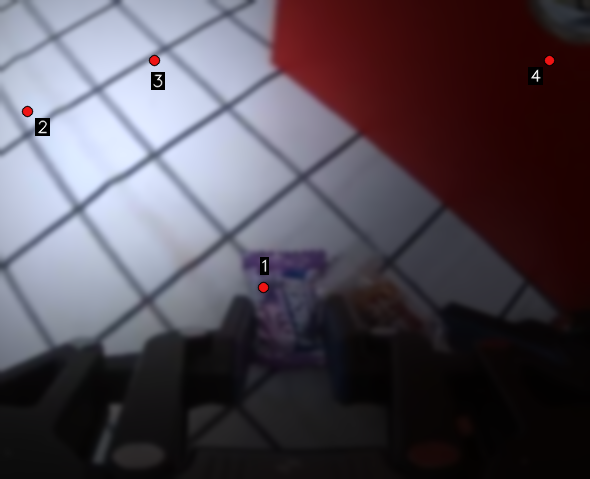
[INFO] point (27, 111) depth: 0.200 meters.
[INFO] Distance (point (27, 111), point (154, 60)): 0.065 meters.
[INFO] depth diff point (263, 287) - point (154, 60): -0.058 meters.
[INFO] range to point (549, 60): 0.125 meters.
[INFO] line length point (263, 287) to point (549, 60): 0.111 meters.
